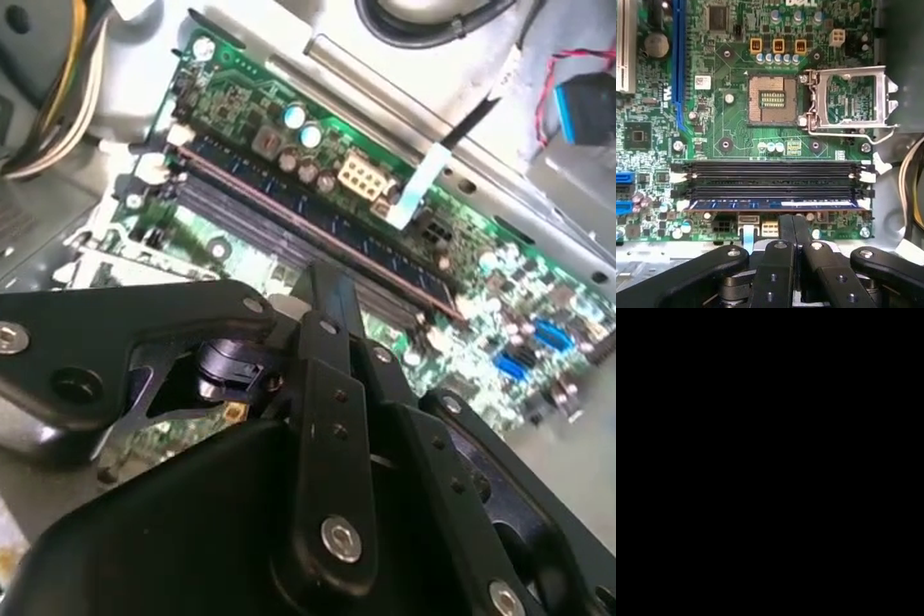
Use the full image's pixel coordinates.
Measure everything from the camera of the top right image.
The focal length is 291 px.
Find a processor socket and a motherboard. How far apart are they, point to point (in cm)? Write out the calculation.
Processor socket: pixel (776, 98), depth ≈ 24.1 cm
Motherboard: pixel (734, 127), depth ≈ 24.0 cm
Gap across the image ≈ 4.1 cm
Depth gap = 24.1 − 24.0 = 0.1 cm
Straight-line distance = √(gap across the image² + depth gap²) = √(4.1² + 0.1²) = 4.1 cm
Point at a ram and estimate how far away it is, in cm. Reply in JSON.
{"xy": [776, 204], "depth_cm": 22.3}
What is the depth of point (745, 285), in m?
0.103
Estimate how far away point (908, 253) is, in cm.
22.3
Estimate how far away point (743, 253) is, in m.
0.107
